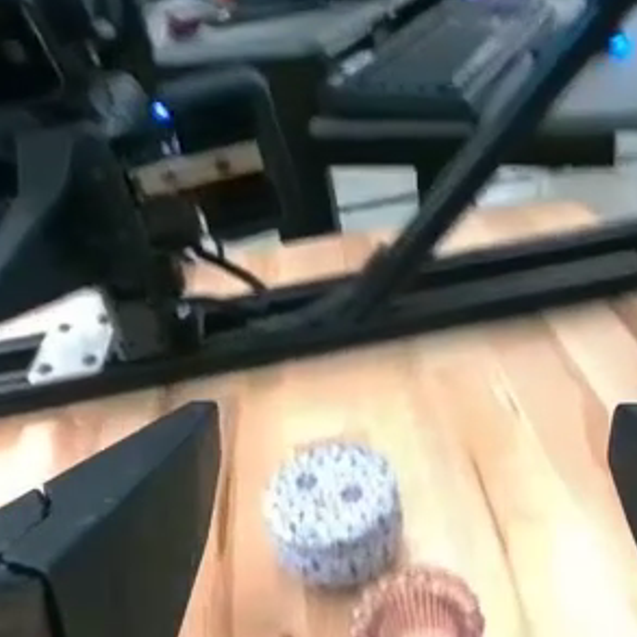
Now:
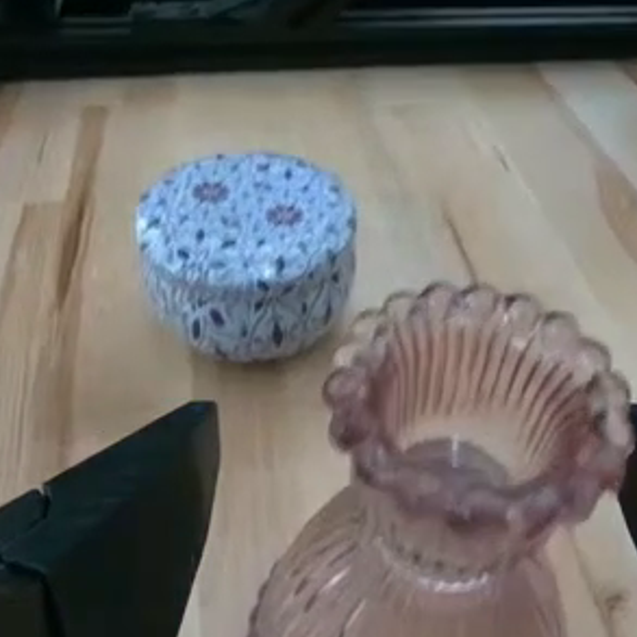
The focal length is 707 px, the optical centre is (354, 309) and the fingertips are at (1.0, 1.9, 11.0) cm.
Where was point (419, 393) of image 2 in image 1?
[398, 623]
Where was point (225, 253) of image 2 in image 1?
[317, 525]
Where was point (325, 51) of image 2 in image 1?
[385, 329]
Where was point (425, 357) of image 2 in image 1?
[403, 610]
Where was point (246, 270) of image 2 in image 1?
[330, 536]
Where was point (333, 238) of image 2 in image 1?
[381, 508]
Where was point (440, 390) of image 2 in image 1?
[409, 619]
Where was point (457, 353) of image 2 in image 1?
[418, 607]
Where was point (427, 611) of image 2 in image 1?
out of view
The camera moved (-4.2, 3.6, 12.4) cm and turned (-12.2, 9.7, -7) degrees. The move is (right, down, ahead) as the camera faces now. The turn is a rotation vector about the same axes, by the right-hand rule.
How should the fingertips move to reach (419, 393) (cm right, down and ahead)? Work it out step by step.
In image 1: (398, 623)
Lens distortion: small
Corrected for the turn = (398, 623) rotated by (12.2, -9.7, 7) degrees = (251, 453)
Disparity in x = 251 - 419 = -168 px
Pixels from centre = 251 - 354 = -103 px
Depth = (focal length × move right - pixels from centre × move ahead) / disparity = (707 × (-4.2) - (-103) × 12.4) / (-168) = (-2969.4 - (-1277.2)) / (-168) = -1692.2 / (-168) = 10.1 cm
Right of the camera = (x - centre x) × depth / focal length = (419 - 354) × 10.1 / 707 = 0.9 cm
Down from the camera = (y - centre y) × depth / focal length = (393 - 309) × 10.1 / 707 = 1.2 cm
From the fingertips = (right, down, depth) - fingertips = (0.9, 1.2, 10.1) - (1.0, 1.9, 11.0) = (-0.1, -0.7, -0.9) cm
Would the fingertips close on that exact spot? yes
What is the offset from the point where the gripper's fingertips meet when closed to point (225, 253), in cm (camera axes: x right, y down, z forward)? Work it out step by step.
In image 1: (317, 525)
Lens distortion: small
Corrected for the turn = (317, 525) rotated by (12.2, -9.7, 7) degrees = (182, 358)
Disparity in y = 358 - 253 = 105 px
Pixels from centre = 358 - 309 = 49 px
Depth = (focal length × move down - pixels from centre × move ahead) / disparity = (707 × 3.6 - 49 × 12.4) / 105 = (2545.2 - 607.6) / 105 = 1937.6 / 105 = 18.5 cm
Right of the camera = (x - centre x) × depth / focal length = (225 - 354) × 18.5 / 707 = -3.4 cm
Down from the camera = (y - centre y) × depth / focal length = (253 - 309) × 18.5 / 707 = -1.5 cm
From the fingertips = (right, down, depth) - fingertips = (-3.4, -1.5, 18.5) - (1.0, 1.9, 11.0) = (-4.4, -3.4, 7.5) cm
Would the fingertips close on that exact spot? no
